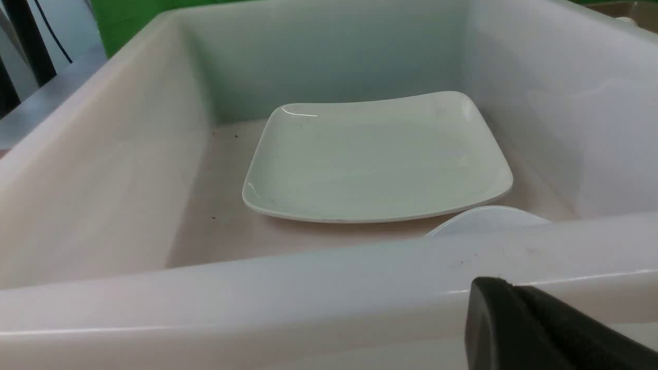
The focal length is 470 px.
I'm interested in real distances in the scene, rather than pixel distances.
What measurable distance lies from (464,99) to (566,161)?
0.528 ft

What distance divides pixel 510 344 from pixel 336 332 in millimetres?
65

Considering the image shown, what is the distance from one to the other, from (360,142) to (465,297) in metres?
0.358

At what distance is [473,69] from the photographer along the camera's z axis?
0.568m

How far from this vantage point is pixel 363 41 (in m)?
0.578

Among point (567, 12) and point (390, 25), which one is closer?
point (567, 12)

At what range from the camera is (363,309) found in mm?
138

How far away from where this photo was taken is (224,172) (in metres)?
0.494

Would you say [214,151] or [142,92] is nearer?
[142,92]

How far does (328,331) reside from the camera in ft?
0.461

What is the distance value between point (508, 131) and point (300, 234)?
0.248m

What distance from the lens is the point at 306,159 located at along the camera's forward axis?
0.463m

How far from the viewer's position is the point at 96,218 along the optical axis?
301 millimetres

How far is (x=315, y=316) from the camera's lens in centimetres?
13.9

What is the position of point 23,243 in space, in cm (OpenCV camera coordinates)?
(-15.1, 2.9, 23.6)

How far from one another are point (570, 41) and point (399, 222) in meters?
0.194

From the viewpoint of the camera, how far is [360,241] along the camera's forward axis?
377 millimetres

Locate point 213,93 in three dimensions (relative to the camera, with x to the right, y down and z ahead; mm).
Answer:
(-146, -115, 600)

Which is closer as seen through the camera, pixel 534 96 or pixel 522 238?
pixel 522 238

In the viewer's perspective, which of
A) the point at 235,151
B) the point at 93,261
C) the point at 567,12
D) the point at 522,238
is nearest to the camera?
the point at 522,238

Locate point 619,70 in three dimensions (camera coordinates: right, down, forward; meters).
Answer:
(0.193, -0.077, 0.316)

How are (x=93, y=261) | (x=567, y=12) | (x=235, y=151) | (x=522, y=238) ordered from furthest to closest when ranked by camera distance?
(x=235, y=151) → (x=567, y=12) → (x=93, y=261) → (x=522, y=238)

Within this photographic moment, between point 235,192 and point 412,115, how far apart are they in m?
0.212
